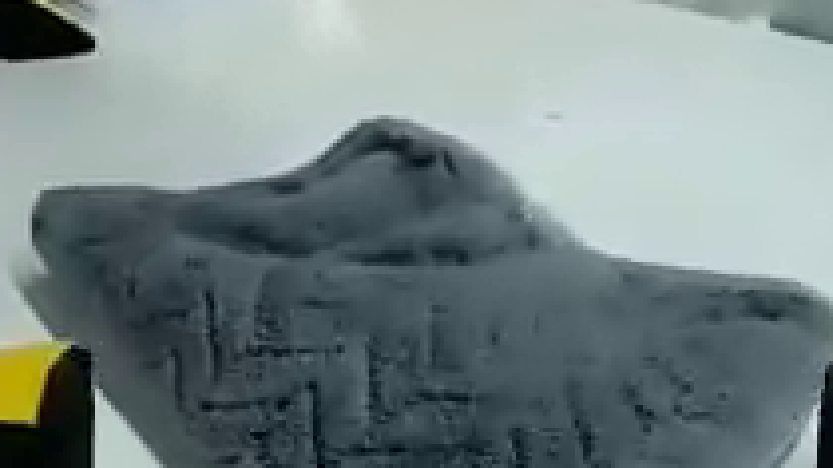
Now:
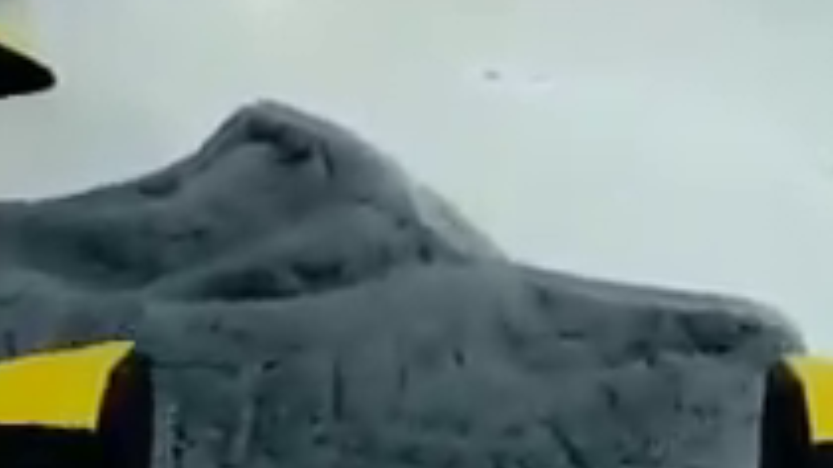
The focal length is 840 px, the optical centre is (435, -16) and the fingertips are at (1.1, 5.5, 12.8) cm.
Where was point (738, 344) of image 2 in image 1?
[789, 311]
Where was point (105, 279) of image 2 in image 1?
[269, 253]
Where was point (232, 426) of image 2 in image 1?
[416, 349]
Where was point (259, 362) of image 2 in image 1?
[430, 307]
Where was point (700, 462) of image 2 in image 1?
[767, 388]
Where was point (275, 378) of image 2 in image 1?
[444, 318]
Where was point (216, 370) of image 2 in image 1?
[396, 311]
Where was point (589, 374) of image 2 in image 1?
[679, 325]
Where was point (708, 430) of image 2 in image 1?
[771, 368]
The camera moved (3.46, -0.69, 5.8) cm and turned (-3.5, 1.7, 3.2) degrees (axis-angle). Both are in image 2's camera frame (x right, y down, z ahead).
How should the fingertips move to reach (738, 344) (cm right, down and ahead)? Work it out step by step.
Match in image 1: (789, 311)
Lens distortion: large, but it mostly cancels out here
With the camera's turn undone = (789, 311) rotated by (3.5, -1.7, -3.2) degrees = (769, 231)
Parallax in y = 231 − 344 = -113 px
Pixels from centre = 231 − (-16) = 247 px
Depth = (focal length × move down − pixels from centre × move ahead) / parallax = (840 × (-0.69) − 247 × 5.8) / (-113) = (-579.6 − 1432.6) / (-113) = -2012.2 / (-113) = 17.8 cm
Right of the camera ≈ 7.2 cm
Down from the camera ≈ 8.6 cm
From the fingertips = (right, down, depth) − fingertips = (7.2, 8.6, 17.8) − (1.1, 5.5, 12.8) = (6.1, 3.1, 5.0) cm
Is that point where the fingertips would close? no
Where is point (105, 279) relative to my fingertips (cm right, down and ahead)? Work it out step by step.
Match in image 1: (269, 253)
Lens distortion: too large to triangulate
Depth by eye ≈ 22.3 cm
Right of the camera ≈ -9.7 cm
Down from the camera ≈ 8.7 cm
From the fingertips = (right, down, depth) − fingertips = (-9.7, 8.7, 22.3) − (1.1, 5.5, 12.8) = (-10.8, 3.2, 9.5) cm
Is that point where the fingertips would close? no
